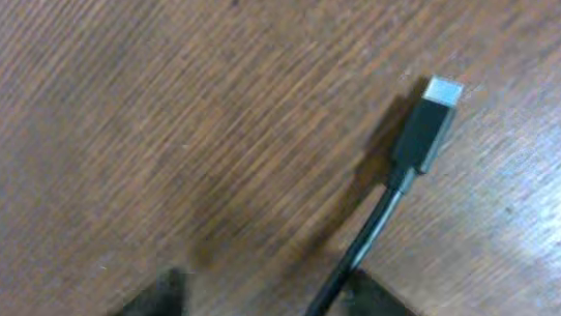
### how about the surface at (38, 163), is it farther than 5.2 cm from the camera
Yes.

### The surface at (110, 205) is how far from the camera, in centimeters? Use a full sentence.
The surface at (110, 205) sits 11.1 cm from the camera.

### How much distance separates the camera from the surface at (141, 161), in centimeters? Use a full sentence.
The surface at (141, 161) sits 10.9 cm from the camera.

### Say the depth of the surface at (212, 126). Answer in centimeters. Use a full sentence.
The camera depth at the surface at (212, 126) is 10.5 cm.

### i need the depth for the surface at (265, 171)
Answer in centimeters. Use a full sentence.
The photo places the surface at (265, 171) at a depth of 10.4 cm.

### Can you estimate how far the surface at (38, 163) is from the surface at (265, 171), in centimeters? Use a full sentence.
Going straight from the surface at (265, 171) to the surface at (38, 163) covers 8.1 cm.

### What's the depth of the surface at (342, 181) in this frame, in centimeters? Use a full sentence.
Looking through the camera, the surface at (342, 181) is about 10.1 cm away.

